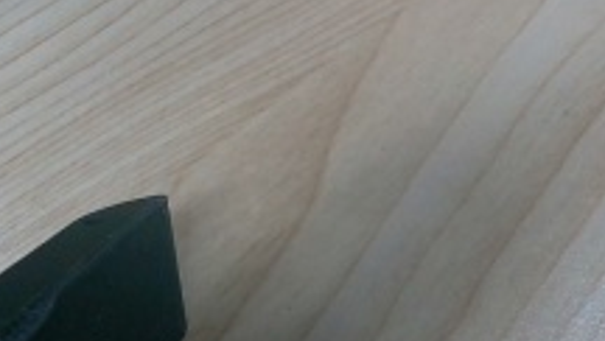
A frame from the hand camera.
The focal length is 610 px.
Pixel (334, 322) or pixel (63, 71), farther from camera?
Pixel (63, 71).
Is the separation between pixel (466, 289) and the camera under 0.07 metres?
No.
Compare the depth of pixel (119, 60) and pixel (513, 244). Which is farther?
Pixel (119, 60).
